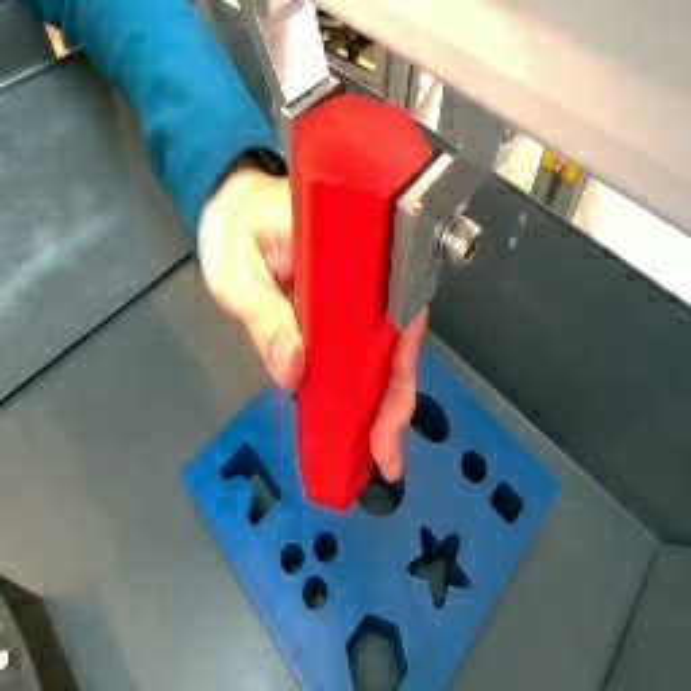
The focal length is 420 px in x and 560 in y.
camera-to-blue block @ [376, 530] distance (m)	0.333
